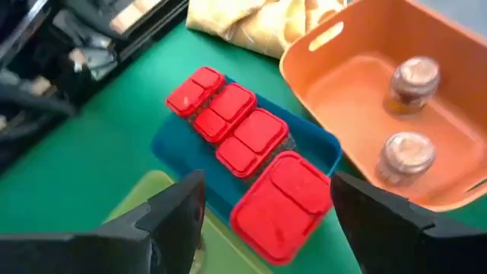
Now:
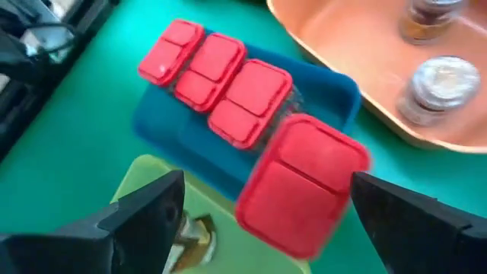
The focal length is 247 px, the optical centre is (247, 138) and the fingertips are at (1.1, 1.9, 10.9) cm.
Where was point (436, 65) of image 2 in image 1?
[403, 137]
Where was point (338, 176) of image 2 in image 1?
[313, 202]
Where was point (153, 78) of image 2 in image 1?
[176, 109]
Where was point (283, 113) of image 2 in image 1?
[277, 153]
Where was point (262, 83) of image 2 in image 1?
[264, 127]
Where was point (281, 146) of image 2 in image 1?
[273, 172]
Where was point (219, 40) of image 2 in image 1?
[236, 89]
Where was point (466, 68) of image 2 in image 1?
[423, 144]
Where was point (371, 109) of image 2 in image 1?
[352, 165]
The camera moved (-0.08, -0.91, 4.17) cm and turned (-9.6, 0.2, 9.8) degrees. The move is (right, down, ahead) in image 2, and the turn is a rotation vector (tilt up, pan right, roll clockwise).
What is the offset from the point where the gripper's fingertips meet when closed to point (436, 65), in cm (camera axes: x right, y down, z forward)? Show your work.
Match in image 1: (403, 137)
Lens distortion: small
With the camera's turn undone = (403, 137) rotated by (9.6, -0.2, -9.8) degrees = (399, 68)
Disparity in x = 399 - 436 = -37 px
Pixels from centre = 399 - 247 = 152 px
Depth = (focal length * move right - pixels from centre * move ahead) / disparity = (247 * (-0.08) - 152 * 4.17) / (-37) = (-19.76 - 633.84) / (-37) = -653.6 / (-37) = 17.7 cm
Right of the camera ≈ 13.7 cm
Down from the camera ≈ -5.3 cm
From the fingertips = (right, down, depth) - fingertips = (13.7, -5.3, 17.7) - (1.1, 1.9, 10.9) = (12.6, -7.2, 6.8) cm
Between the fingers? no
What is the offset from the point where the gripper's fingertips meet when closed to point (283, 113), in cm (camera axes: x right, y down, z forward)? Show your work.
Match in image 1: (277, 153)
Lens distortion: small
With the camera's turn undone = (277, 153) rotated by (9.6, -0.2, -9.8) degrees = (275, 106)
Disparity in x = 275 - 283 = -8 px, too small to triangulate
Depth by eye ≈ 18.6 cm
Right of the camera = (x - centre x) * depth / focal length = (283 - 247) * 18.6 / 247 = 2.7 cm
Down from the camera = (y - centre y) * depth / focal length = (113 - 138) * 18.6 / 247 = -1.9 cm
From the fingertips = (right, down, depth) - fingertips = (2.7, -1.9, 18.6) - (1.1, 1.9, 10.9) = (1.6, -3.8, 7.7) cm
Between the fingers? no
